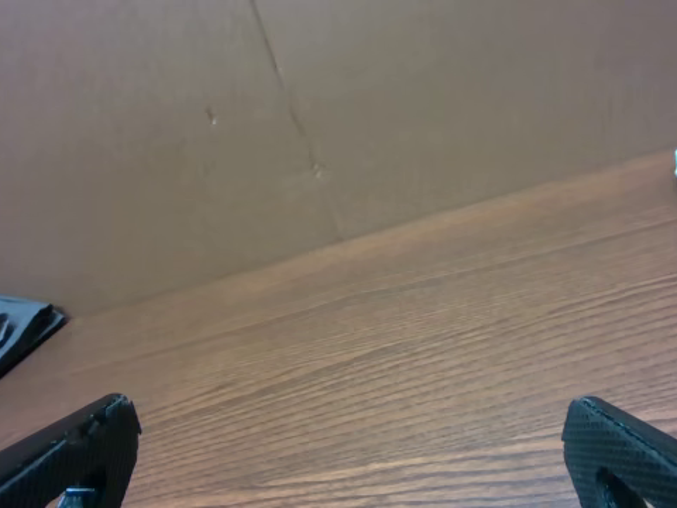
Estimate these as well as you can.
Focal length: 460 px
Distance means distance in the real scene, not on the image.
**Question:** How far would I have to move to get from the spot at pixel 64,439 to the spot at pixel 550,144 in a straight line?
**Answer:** 0.603 m

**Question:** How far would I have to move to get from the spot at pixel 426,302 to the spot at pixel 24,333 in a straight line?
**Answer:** 0.595 m

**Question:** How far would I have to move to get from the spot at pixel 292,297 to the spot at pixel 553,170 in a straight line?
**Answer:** 0.368 m

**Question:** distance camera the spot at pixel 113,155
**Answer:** 0.609 m

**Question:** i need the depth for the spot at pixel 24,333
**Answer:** 0.675 m

